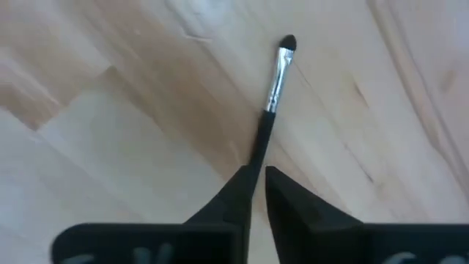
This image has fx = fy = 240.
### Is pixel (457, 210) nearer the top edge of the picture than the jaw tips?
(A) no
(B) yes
(A) no

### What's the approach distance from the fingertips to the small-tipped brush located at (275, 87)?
22 mm.

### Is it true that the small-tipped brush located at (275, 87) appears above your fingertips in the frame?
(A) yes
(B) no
(A) yes

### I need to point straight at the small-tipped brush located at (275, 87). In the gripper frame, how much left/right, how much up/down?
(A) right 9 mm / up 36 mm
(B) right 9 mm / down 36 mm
(A) right 9 mm / up 36 mm

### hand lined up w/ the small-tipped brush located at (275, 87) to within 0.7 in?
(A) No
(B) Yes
(A) No

